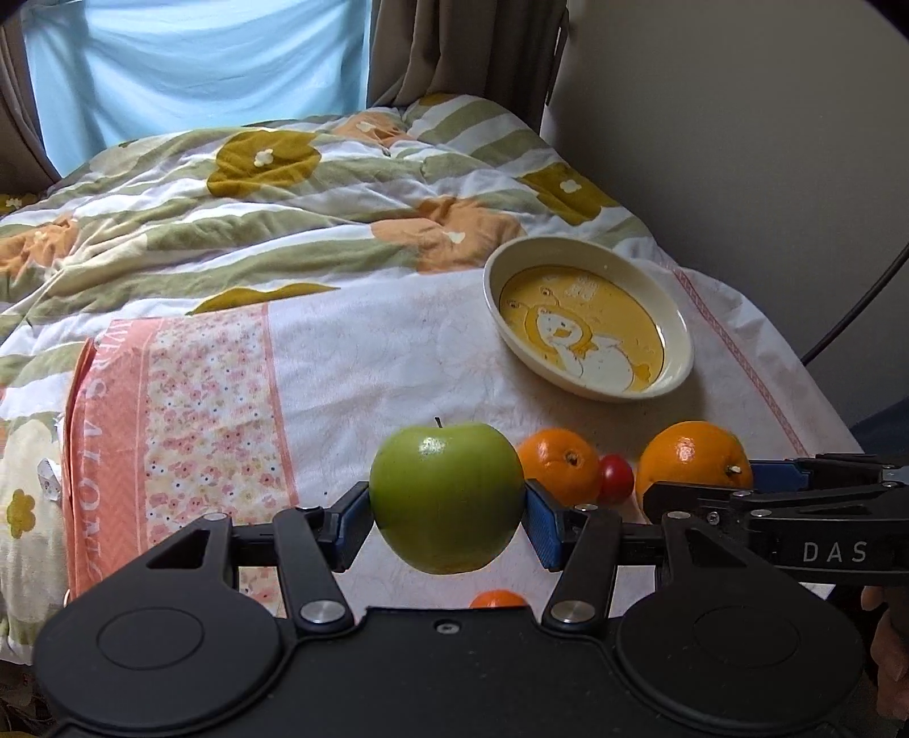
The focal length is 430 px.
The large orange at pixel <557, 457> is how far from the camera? around 23.9 cm
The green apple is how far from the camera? around 12.0 cm
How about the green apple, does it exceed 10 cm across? no
